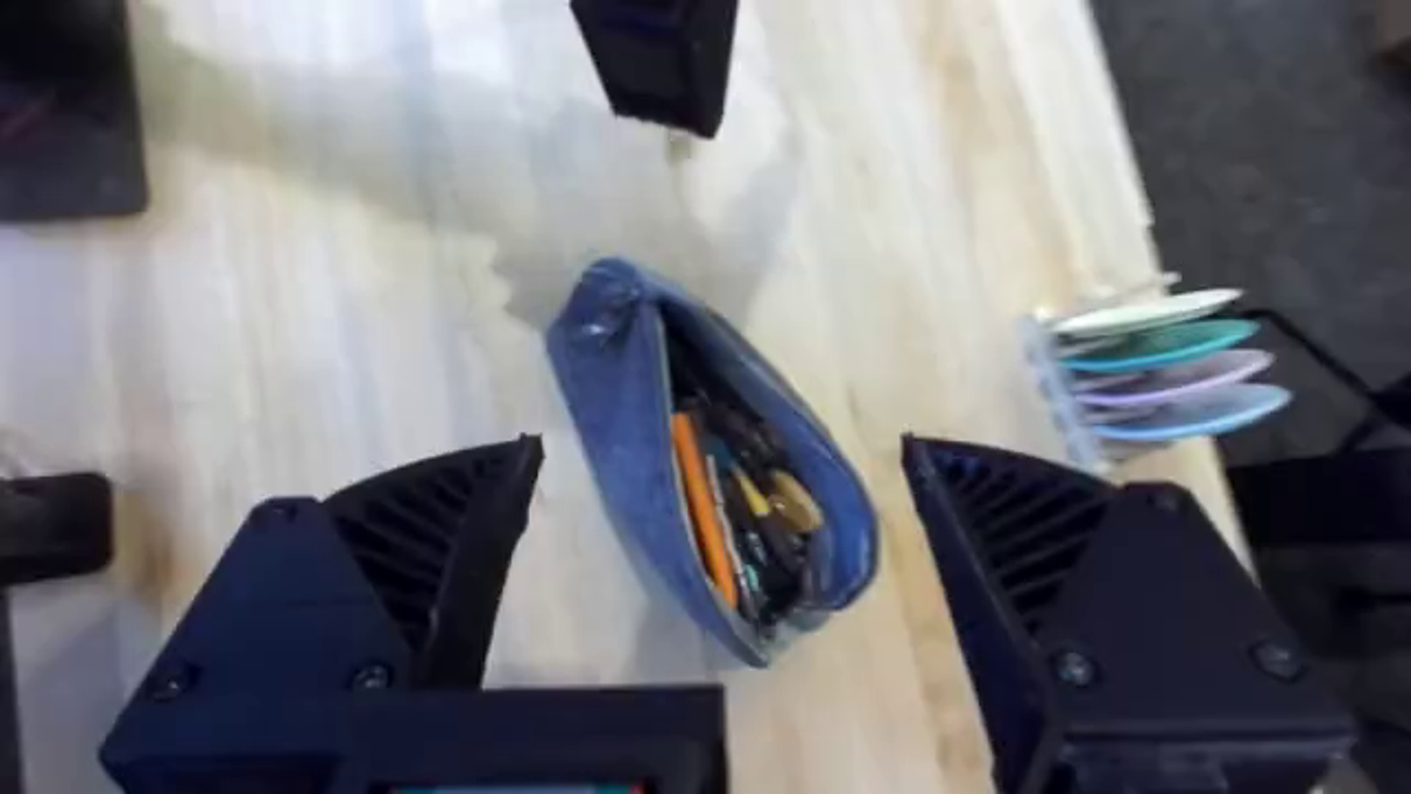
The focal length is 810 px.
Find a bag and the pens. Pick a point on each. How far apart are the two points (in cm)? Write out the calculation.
Bag: at (642, 420), depth ≈ 41.3 cm
Pens: at (739, 519), depth ≈ 45.7 cm
Gap across the image ≈ 7.7 cm
Depth gap = 45.7 - 41.3 = 4.4 cm
Straight-line distance = sqrt(gap across the image^2 + depth gap^2) = sqrt(7.7^2 + 4.4^2) = 8.9 cm
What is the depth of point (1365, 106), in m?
2.394
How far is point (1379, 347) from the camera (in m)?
2.161
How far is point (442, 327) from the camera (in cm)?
45.4
